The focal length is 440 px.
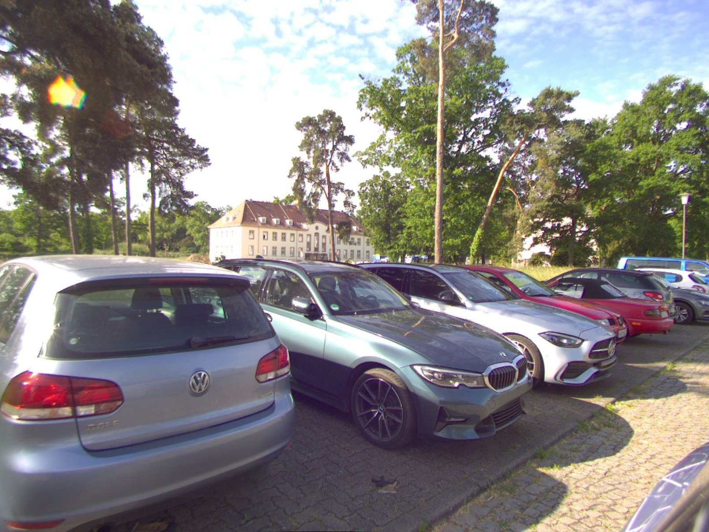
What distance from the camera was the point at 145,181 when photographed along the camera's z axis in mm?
41181

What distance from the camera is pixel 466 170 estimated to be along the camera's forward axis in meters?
52.1

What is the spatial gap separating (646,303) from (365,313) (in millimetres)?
7102

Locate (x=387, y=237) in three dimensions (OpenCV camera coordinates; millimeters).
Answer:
(5847, -4944, 79797)

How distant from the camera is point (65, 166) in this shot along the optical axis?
22.0 feet

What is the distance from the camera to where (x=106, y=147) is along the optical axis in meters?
7.28

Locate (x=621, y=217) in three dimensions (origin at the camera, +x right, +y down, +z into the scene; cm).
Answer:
(3262, -572, 5636)

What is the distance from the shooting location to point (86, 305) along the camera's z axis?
213cm

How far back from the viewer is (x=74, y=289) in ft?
6.79

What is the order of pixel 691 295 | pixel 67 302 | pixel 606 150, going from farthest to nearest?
pixel 606 150 > pixel 691 295 > pixel 67 302

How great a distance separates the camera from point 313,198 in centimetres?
6134

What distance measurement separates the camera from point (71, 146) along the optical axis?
6.96m

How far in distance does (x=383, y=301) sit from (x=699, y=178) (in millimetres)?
71626

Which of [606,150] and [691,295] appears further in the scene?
[606,150]

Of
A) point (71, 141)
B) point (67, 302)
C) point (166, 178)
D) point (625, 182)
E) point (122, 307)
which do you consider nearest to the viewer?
point (67, 302)

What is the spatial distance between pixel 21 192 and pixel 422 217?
48511 mm

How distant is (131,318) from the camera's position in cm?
435

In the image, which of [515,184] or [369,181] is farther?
[369,181]

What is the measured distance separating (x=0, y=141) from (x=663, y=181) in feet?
227

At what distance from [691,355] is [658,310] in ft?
3.17

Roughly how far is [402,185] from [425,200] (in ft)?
82.5

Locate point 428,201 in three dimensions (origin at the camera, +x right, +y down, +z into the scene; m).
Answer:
(8.42, -7.09, 50.97)

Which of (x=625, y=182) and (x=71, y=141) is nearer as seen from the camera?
(x=71, y=141)
